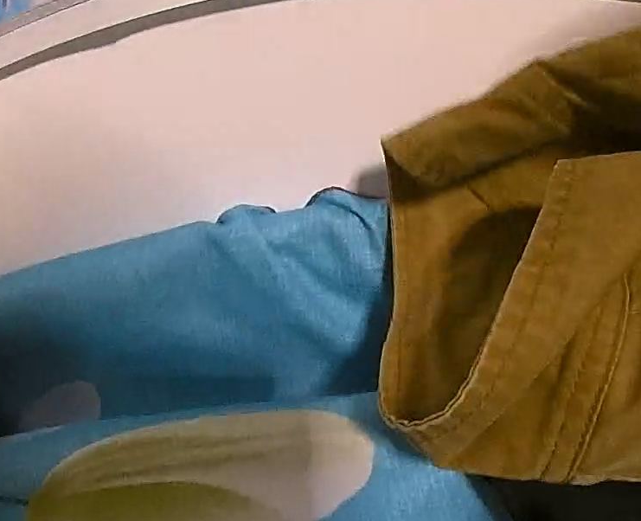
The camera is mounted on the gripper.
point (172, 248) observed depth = 215 mm
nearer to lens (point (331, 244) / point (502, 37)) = point (502, 37)
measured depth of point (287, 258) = 215 mm
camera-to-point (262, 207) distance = 217 mm
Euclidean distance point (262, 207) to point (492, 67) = 105 mm
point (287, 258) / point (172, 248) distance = 48 mm
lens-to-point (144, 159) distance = 200 mm
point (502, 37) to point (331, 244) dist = 105 mm
